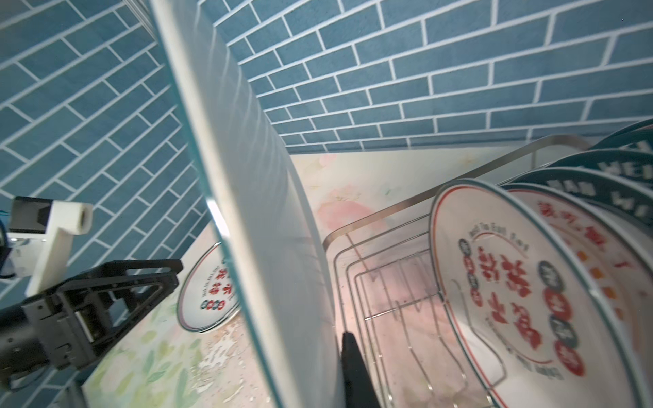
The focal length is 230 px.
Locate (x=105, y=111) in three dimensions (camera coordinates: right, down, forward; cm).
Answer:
(-53.1, -22.5, 53.8)

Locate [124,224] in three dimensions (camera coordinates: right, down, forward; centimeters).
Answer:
(-52.8, 2.5, 58.3)

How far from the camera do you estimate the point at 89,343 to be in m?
0.181

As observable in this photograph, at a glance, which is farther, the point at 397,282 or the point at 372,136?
the point at 372,136

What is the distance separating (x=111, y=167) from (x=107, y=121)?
4.01 inches

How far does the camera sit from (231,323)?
0.439 meters

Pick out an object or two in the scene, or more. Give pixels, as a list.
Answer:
- held plate (261, 211)

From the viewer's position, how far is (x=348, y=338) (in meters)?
0.084

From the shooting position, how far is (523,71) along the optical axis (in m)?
0.345

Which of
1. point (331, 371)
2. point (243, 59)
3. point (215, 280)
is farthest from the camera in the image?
point (243, 59)

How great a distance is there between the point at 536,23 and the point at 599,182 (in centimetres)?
28.0

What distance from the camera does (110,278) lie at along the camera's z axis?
19.8cm

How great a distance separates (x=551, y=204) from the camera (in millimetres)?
160

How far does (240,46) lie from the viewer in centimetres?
53.8

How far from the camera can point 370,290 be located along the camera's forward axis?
360mm

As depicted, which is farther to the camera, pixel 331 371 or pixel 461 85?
pixel 461 85

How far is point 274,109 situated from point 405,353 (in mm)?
621

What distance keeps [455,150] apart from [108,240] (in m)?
0.816
